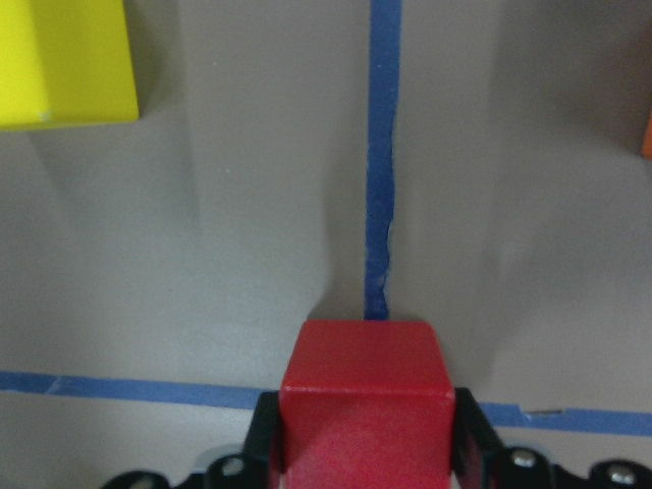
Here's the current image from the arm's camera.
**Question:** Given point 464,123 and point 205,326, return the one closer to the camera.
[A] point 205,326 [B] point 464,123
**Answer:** [B] point 464,123

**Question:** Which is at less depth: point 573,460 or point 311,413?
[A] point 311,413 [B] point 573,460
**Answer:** [A] point 311,413

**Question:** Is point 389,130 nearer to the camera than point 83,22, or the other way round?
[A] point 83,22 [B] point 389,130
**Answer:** [A] point 83,22

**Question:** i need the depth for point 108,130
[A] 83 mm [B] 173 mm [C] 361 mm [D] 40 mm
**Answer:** [B] 173 mm

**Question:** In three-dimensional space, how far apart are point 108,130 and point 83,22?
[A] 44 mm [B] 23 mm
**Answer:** [A] 44 mm

